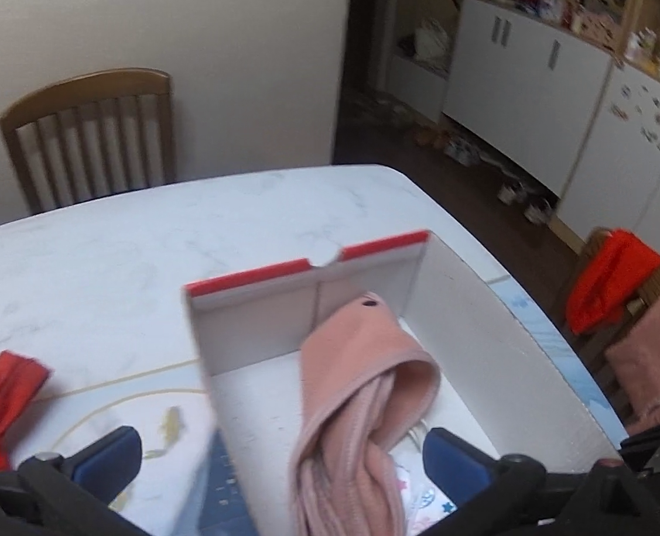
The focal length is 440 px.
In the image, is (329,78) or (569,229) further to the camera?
(569,229)

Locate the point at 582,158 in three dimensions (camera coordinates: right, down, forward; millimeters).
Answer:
(1123, -516, 1657)

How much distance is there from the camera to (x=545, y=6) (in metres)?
1.80

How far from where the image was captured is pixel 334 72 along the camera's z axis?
119.9 centimetres

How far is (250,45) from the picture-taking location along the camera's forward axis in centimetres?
103.4

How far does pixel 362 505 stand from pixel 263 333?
0.487 feet

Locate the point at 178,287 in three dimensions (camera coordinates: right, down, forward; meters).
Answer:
(-0.147, 0.017, 0.405)

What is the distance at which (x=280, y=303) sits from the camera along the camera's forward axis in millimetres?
313

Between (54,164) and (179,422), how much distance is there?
3.121 ft

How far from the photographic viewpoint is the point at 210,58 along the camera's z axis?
1.01 meters

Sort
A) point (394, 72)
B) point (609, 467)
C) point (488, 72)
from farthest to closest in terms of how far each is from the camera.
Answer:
point (394, 72) > point (488, 72) > point (609, 467)

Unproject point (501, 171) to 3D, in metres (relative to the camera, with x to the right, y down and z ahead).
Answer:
(0.928, -0.540, 2.194)

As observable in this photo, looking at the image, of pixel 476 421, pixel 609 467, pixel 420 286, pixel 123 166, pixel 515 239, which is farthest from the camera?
pixel 515 239

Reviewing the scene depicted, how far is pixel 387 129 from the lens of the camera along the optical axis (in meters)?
2.51

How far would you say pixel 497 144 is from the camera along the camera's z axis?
6.960 ft

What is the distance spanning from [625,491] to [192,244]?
17.58 inches

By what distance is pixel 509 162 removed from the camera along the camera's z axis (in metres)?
2.14

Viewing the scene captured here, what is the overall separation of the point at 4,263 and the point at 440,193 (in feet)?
6.10

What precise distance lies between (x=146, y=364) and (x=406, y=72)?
9.060 ft

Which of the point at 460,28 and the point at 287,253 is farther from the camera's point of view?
the point at 460,28

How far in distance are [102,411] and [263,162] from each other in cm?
108.6

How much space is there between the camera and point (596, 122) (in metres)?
1.53

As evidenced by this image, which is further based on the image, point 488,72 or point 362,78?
point 362,78
